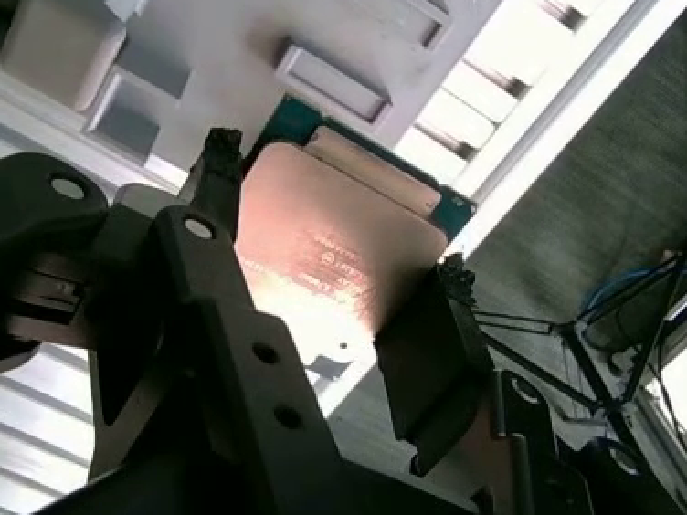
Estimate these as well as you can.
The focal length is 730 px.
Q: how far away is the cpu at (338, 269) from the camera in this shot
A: Approx. 148 millimetres
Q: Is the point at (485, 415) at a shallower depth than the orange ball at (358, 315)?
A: I don't see an orange ball.
